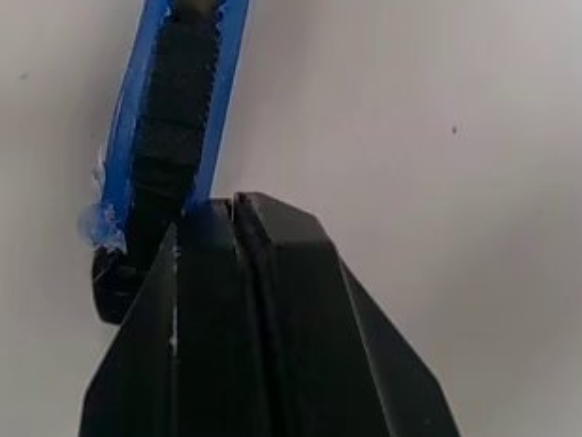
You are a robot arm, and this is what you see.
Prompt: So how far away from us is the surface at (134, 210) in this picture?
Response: Depth: 10.3 centimeters.

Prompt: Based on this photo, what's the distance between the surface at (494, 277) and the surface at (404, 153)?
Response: Just about 2.4 centimeters.

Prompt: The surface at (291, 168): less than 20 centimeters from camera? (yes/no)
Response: Yes.

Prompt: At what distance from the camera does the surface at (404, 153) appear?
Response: Depth: 11.9 centimeters.

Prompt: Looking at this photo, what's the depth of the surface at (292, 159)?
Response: Somewhere near 11.2 centimeters.

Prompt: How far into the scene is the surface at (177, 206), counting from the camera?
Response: I'd estimate 10.2 centimeters.

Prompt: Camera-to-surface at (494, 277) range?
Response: It's 12.2 centimeters away.

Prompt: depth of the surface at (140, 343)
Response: The surface at (140, 343) sits about 6.8 centimeters away.

